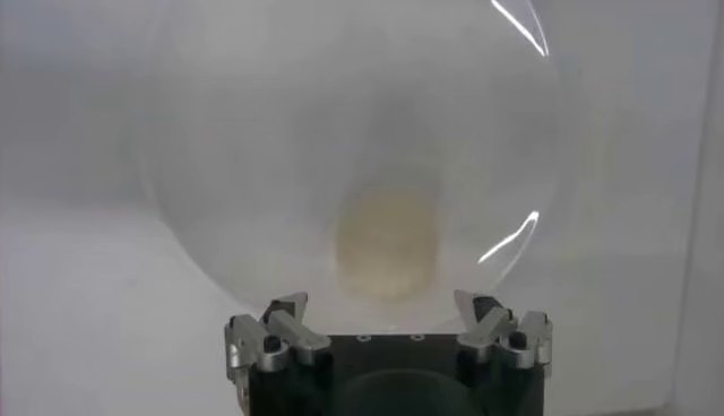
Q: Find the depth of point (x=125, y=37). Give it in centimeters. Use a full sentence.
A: The distance from the camera to point (x=125, y=37) is 24.7 centimeters.
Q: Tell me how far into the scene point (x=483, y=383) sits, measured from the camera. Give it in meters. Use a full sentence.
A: The camera sees point (x=483, y=383) at a depth of 0.138 meters.
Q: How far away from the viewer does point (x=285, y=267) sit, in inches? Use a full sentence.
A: Point (x=285, y=267) has a depth from the camera of 11.1 inches.
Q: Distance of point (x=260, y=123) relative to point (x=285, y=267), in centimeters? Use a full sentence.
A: The direct distance between point (x=285, y=267) and point (x=260, y=123) works out to 10.7 centimeters.
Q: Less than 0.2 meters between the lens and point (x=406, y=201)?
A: No.
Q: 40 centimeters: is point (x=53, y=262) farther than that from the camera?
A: No.
